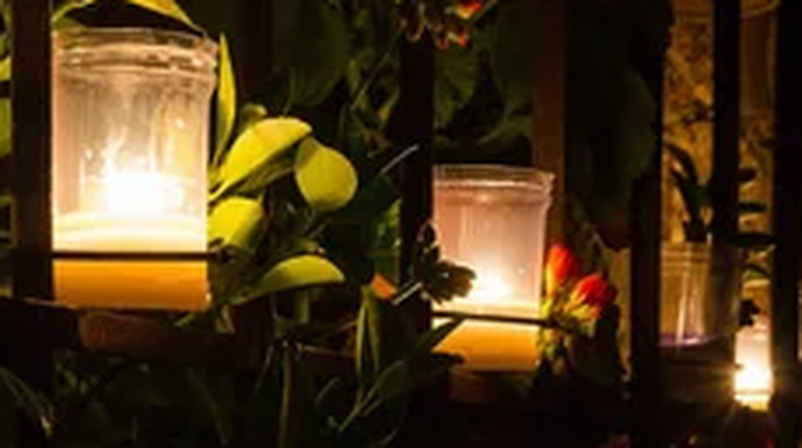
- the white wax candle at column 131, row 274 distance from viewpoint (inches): 43
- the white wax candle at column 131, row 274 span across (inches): 2
